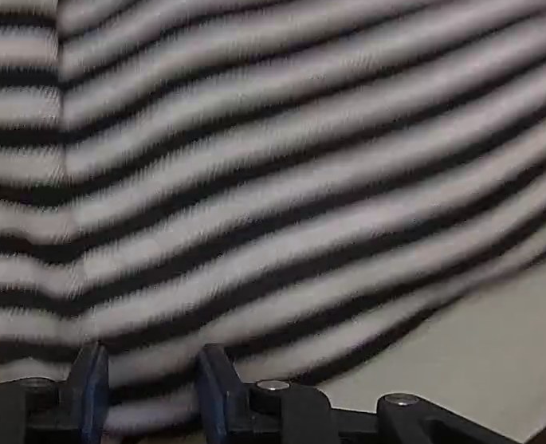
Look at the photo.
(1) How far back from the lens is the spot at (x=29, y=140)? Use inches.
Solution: about 6 inches
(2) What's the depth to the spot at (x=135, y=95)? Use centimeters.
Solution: about 16 centimeters
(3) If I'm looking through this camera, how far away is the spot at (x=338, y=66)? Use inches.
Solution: about 7 inches
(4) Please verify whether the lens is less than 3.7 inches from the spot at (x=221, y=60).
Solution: no
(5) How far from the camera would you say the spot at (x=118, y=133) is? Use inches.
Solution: about 6 inches
